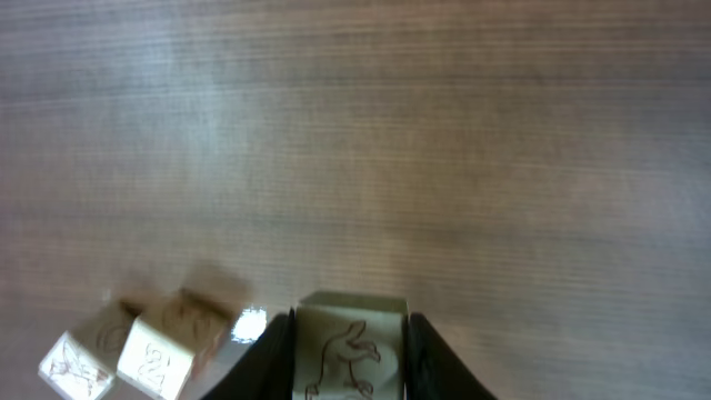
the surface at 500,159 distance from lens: 0.139 metres
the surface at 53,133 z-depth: 0.169 metres
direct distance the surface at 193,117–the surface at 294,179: 0.052 metres
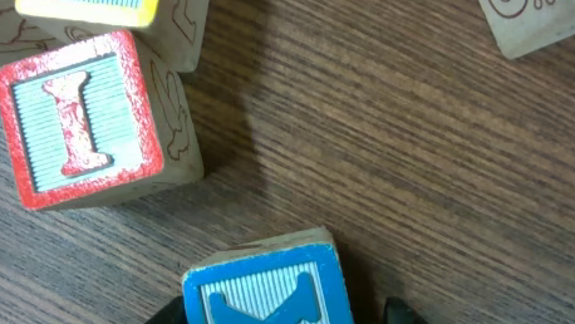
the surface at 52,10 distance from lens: 0.080 metres
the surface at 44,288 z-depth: 0.107 metres
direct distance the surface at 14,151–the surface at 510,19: 0.110 metres
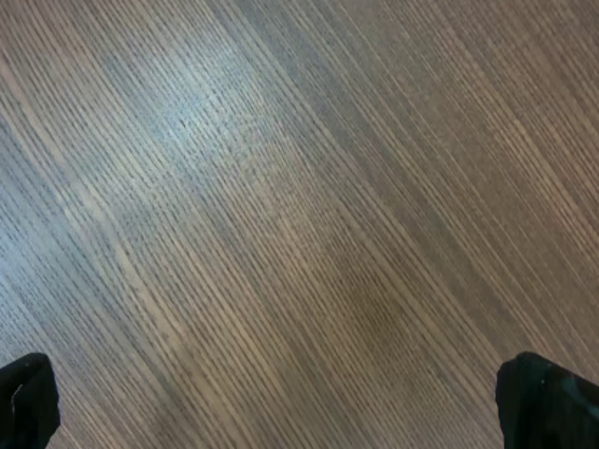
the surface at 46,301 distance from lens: 0.198 metres
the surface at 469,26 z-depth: 0.210 metres
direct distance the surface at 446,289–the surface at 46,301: 0.175 metres
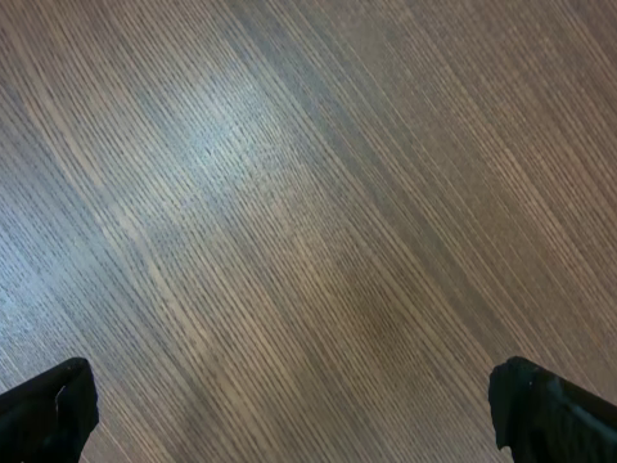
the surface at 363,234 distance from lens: 0.207 metres
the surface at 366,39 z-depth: 0.209 metres
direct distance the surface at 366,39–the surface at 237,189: 0.099 metres
